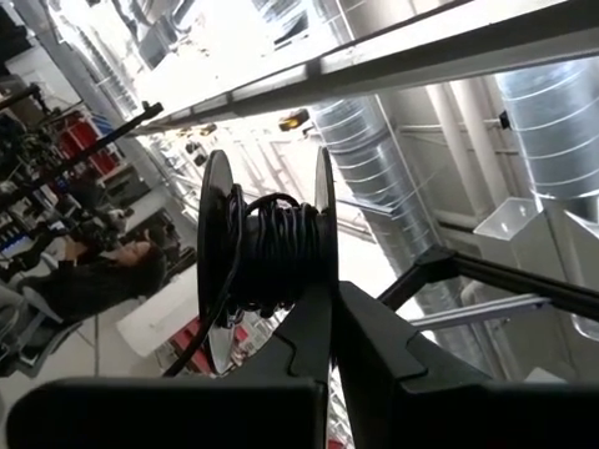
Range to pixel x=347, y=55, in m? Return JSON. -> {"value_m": 1.570}
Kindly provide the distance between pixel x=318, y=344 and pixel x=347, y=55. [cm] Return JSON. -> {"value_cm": 165.7}
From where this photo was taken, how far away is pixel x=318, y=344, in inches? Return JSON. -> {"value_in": 2.7}
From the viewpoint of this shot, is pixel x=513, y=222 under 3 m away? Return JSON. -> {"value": true}
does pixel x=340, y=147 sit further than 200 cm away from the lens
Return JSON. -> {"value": true}
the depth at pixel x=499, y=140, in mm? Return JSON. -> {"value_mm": 2220}
